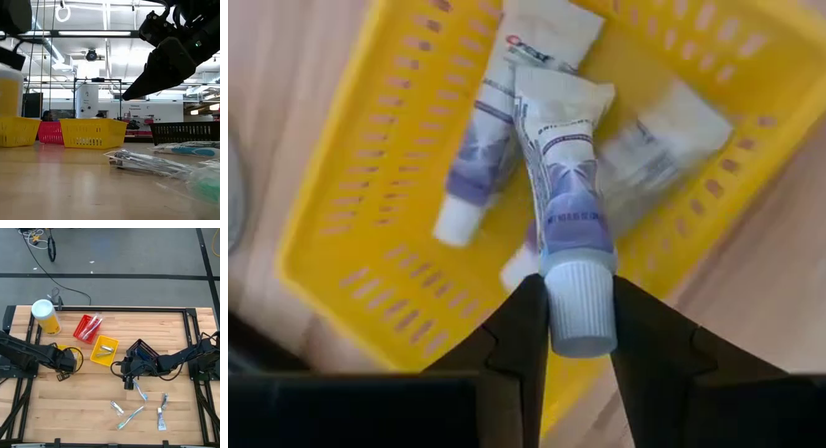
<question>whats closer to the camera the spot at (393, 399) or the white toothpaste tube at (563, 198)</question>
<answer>spot at (393, 399)</answer>
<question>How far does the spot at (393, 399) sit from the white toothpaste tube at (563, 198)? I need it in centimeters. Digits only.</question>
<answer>7.8</answer>
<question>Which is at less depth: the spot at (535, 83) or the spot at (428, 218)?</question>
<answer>spot at (535, 83)</answer>
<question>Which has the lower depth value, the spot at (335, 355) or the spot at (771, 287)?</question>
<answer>spot at (771, 287)</answer>
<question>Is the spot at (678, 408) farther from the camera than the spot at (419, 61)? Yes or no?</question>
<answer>no</answer>
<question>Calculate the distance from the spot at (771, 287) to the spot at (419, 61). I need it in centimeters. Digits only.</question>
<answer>15.4</answer>
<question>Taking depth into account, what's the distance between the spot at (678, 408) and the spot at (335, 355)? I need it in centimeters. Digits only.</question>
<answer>22.0</answer>
